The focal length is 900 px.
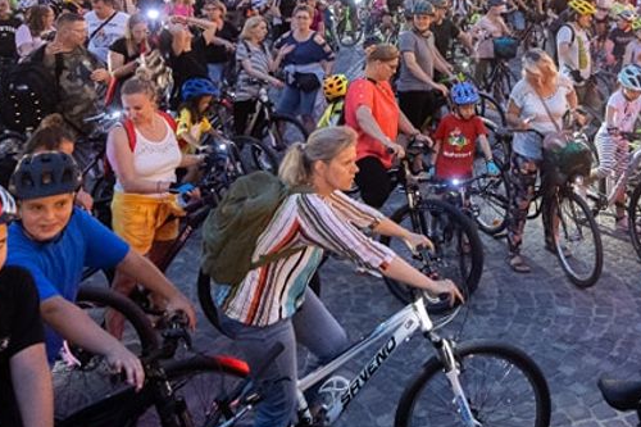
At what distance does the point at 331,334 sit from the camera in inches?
180

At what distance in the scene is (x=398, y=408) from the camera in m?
4.43

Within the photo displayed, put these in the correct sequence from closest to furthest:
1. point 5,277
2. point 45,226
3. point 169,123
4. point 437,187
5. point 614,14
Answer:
point 5,277
point 45,226
point 169,123
point 437,187
point 614,14

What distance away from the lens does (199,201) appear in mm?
7154

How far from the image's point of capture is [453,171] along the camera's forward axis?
7.32 metres

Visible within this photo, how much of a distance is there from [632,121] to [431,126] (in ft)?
7.91

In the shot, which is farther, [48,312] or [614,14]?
[614,14]

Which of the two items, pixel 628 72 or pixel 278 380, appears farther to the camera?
pixel 628 72

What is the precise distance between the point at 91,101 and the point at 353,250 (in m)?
5.35

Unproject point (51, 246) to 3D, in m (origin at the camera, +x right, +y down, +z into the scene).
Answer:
(-1.16, 0.13, 4.26)

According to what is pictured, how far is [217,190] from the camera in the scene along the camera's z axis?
26.8 feet

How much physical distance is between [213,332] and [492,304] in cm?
202

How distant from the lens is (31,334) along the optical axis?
321cm

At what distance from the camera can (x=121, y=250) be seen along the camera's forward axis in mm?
4415

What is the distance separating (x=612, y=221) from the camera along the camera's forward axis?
8.72 metres

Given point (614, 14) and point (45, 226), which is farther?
point (614, 14)

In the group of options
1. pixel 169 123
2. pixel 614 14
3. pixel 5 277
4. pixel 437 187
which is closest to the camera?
pixel 5 277

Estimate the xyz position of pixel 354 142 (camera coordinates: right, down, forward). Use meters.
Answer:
(0.16, -0.32, 4.15)

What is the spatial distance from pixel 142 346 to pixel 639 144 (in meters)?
5.03

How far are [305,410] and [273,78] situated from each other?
6.41 meters

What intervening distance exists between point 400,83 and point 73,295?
574cm

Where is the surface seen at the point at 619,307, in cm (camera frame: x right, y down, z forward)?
(224, 71, 666)

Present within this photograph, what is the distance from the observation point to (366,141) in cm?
702
